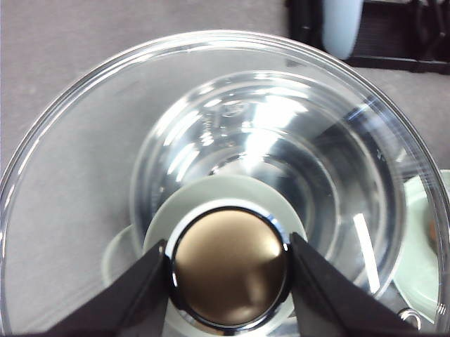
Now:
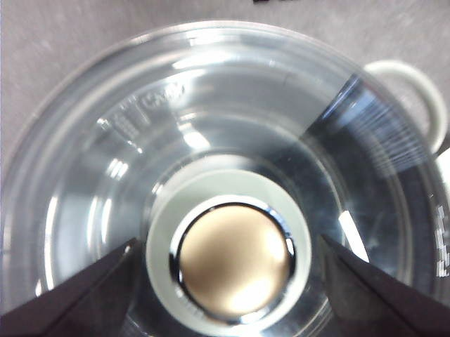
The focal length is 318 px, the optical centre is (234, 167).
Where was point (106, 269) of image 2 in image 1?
on the gripper
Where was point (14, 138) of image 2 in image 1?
[109, 134]
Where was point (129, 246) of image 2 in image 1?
on the gripper
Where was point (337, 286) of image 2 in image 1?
on the gripper
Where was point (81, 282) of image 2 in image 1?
on the gripper
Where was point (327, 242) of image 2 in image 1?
on the gripper
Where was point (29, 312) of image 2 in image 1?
on the gripper
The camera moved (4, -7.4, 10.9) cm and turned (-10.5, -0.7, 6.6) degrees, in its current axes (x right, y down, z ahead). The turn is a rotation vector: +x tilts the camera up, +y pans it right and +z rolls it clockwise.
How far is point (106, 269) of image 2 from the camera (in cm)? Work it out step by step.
In image 1: it moves with the camera, so can't triangulate
Depth by eye ~ 9.8 cm
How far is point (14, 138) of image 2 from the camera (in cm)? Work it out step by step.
In image 1: (109, 134)
Lens distortion: small
Without the rotation = (109, 134) rotated by (10.5, 0.7, -6.6) degrees = (103, 89)
Parallax in x = 103 - 14 = 89 px
Pixels from centre = 103 - 234 = -131 px
Depth = (focal length * move right - pixels from centre * move ahead) / parallax = (318 * 4 - (-131) * 10.9) / 89 = (1272 - (-1427.9)) / 89 = 2699.9 / 89 = 30.3 cm
